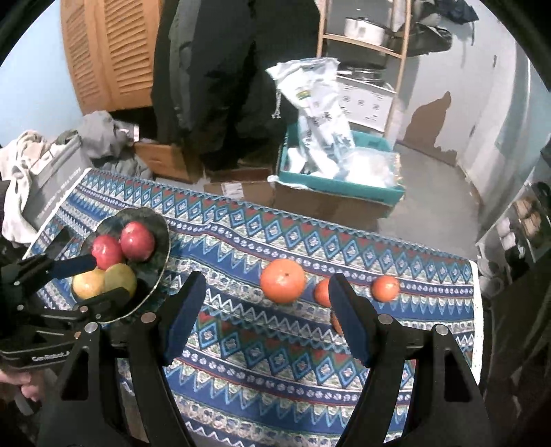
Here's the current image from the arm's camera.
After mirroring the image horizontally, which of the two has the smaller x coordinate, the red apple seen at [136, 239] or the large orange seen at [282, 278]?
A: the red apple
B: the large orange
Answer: B
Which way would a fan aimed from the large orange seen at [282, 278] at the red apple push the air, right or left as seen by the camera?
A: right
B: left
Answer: B
